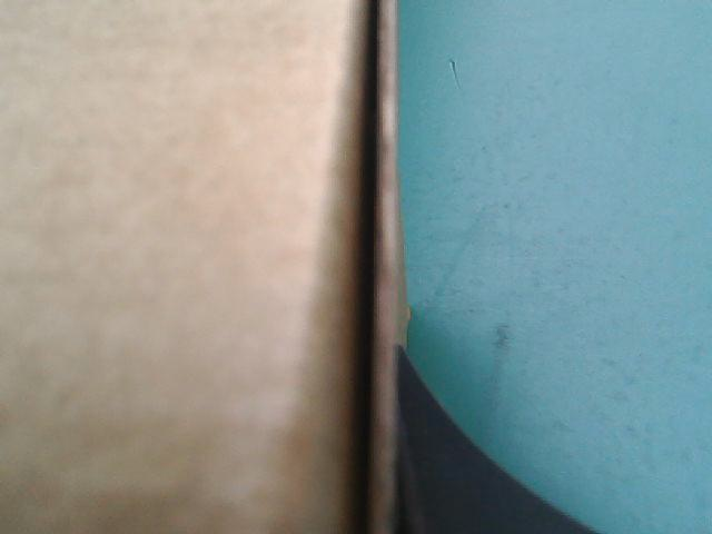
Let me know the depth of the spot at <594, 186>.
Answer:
About 0.226 metres.
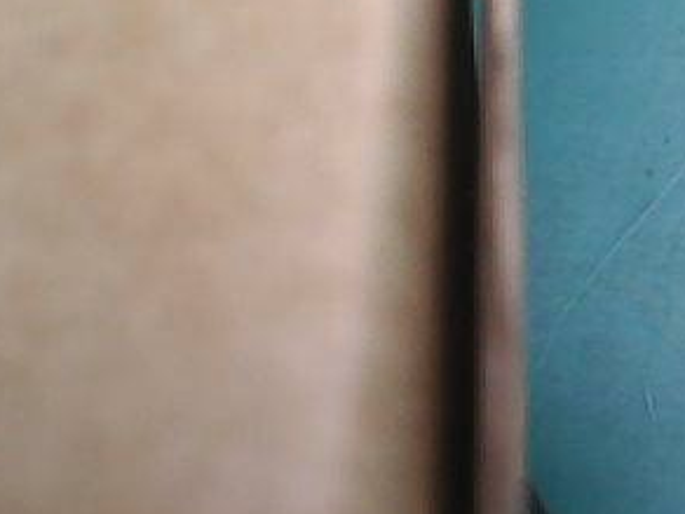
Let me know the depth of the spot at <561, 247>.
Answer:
About 0.282 metres.
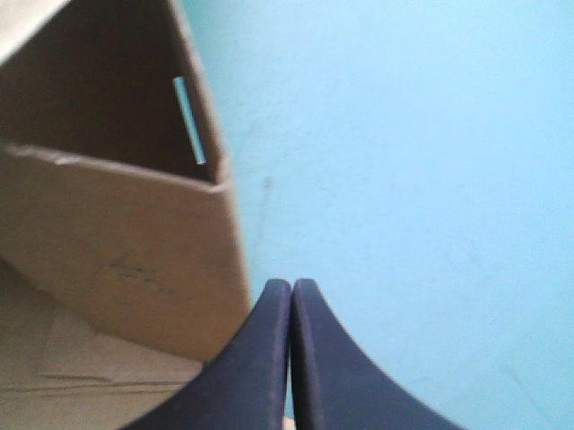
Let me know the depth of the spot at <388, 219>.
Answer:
About 0.296 metres.
